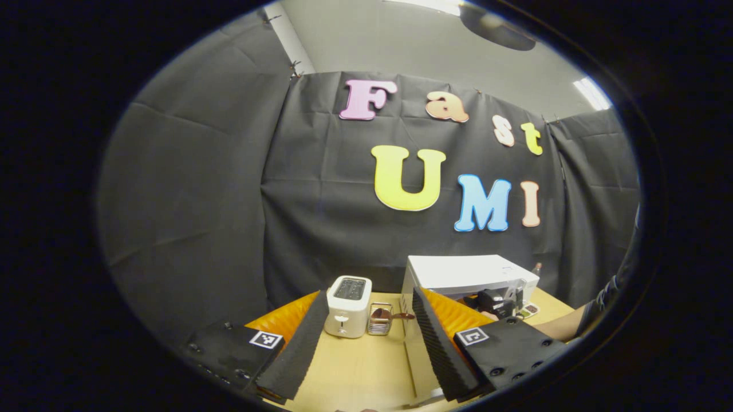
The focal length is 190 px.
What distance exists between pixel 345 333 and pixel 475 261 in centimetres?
54.3

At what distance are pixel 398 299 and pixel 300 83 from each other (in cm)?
136.8

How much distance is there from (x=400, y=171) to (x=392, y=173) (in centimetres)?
3.9

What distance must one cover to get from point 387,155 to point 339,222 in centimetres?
39.7

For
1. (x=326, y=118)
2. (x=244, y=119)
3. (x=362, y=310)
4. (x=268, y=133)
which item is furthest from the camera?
(x=326, y=118)

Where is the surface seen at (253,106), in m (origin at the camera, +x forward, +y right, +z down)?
(0.533, -0.467, -0.489)

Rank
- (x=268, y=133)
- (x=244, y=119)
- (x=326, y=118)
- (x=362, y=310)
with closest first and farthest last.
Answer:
(x=362, y=310)
(x=244, y=119)
(x=268, y=133)
(x=326, y=118)

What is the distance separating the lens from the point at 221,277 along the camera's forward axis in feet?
1.55

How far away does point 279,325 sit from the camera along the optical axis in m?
0.08

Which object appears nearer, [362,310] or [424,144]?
[362,310]

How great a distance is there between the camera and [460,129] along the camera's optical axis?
2.584ft

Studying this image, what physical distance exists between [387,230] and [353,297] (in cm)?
36.7

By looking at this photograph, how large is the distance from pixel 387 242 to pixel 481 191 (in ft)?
1.84

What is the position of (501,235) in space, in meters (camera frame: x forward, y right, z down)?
(0.795, 0.742, 0.155)

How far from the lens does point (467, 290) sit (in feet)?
1.31

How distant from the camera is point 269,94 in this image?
0.59 metres

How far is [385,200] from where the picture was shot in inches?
30.52

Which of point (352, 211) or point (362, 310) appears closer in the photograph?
point (362, 310)

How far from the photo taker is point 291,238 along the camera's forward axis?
0.77 m

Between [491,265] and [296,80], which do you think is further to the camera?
[296,80]

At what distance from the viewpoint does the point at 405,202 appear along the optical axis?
0.78 metres

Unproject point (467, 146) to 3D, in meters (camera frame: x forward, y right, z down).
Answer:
(0.791, 0.521, -0.378)

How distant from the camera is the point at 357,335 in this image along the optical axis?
0.45 metres
